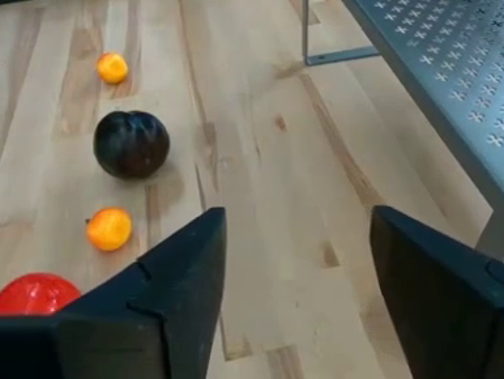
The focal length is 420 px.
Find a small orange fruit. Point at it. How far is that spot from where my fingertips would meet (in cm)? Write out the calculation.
Where the fingertips would meet: at (307, 231), depth: about 10.9 cm
Small orange fruit: at (109, 225), depth: about 30.2 cm
Ahead = object depth - fingertip depth = 30.2 - 10.9 = 19.3 cm
Right of the fingertips: about -12.3 cm
Down from the fingertips: about 2.9 cm
Distance = sqrt(ahead^2 + right^2 + down^2) = sqrt(19.3^2 + (-12.3)^2 + 2.9^2) = 23.1 cm
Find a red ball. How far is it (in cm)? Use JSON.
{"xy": [39, 292], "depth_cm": 24.8}
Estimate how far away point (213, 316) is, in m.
0.09
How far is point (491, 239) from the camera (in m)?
0.18
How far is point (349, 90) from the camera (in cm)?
43.4
